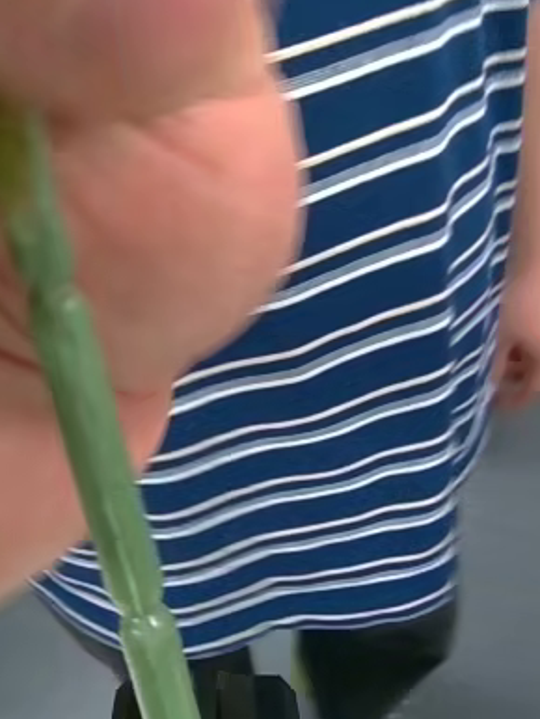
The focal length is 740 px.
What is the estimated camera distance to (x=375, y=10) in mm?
272

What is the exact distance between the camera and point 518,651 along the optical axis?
122.4 centimetres

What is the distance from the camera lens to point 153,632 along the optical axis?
0.077m

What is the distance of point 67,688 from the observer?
4.051 feet

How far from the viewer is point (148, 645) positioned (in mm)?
77

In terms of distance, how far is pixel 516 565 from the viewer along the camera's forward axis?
1330mm

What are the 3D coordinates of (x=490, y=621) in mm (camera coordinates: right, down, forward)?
(362, 433, 1266)

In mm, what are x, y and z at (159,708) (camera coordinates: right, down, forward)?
(-12, 36, 76)

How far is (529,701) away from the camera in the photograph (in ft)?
3.841

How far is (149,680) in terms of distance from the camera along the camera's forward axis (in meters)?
0.076

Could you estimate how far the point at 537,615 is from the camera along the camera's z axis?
126.2cm

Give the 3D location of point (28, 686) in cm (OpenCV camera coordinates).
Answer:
(-41.6, 56.6, 124.1)
